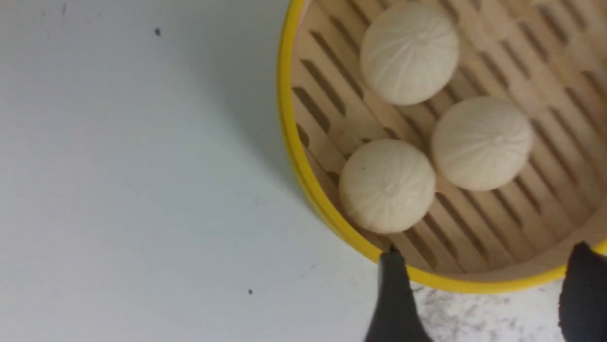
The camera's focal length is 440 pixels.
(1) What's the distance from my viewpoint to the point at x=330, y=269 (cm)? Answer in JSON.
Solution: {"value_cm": 29.7}
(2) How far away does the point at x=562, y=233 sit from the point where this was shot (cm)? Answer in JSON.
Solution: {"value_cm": 25.9}
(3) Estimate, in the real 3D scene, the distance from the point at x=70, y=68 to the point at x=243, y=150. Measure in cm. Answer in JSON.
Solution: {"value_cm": 13.0}
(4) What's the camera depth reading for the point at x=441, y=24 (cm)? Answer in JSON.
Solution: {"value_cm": 23.8}
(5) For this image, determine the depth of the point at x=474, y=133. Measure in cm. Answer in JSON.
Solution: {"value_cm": 23.5}
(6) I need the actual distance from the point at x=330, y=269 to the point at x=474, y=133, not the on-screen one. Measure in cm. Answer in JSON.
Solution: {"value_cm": 13.0}
